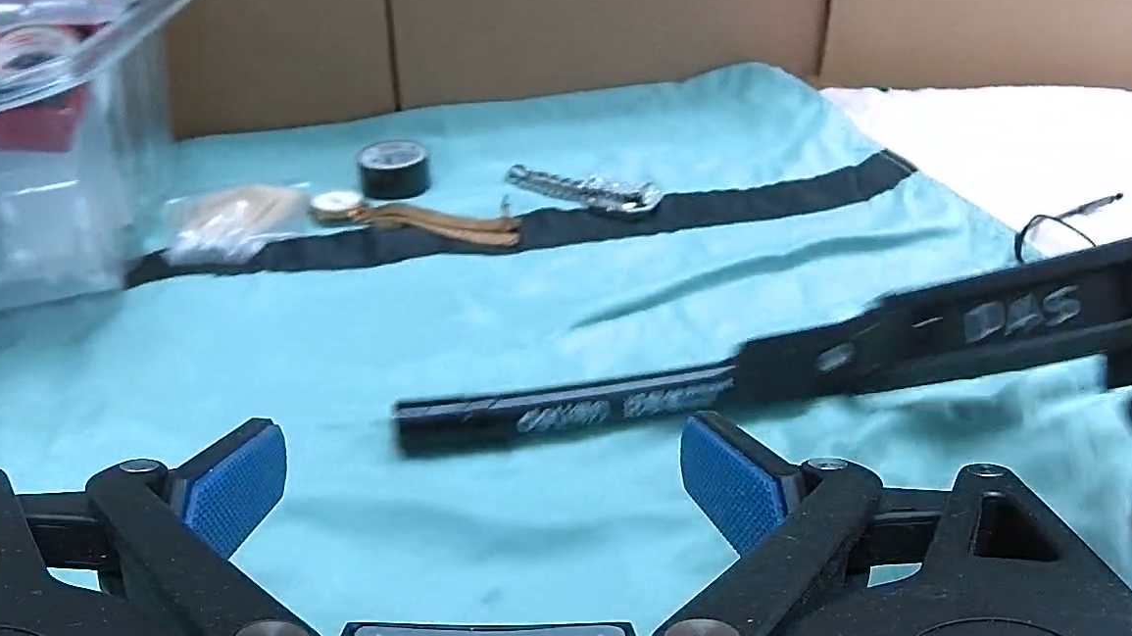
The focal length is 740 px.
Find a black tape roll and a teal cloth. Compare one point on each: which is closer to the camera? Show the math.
Black tape roll: pixel (394, 171), depth ≈ 37.4 cm
Teal cloth: pixel (269, 339), depth ≈ 27.5 cm
Comparison: 27.5 < 37.4
Answer: teal cloth
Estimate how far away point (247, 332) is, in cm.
27.8
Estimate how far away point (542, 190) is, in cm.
37.7
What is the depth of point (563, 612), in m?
0.171
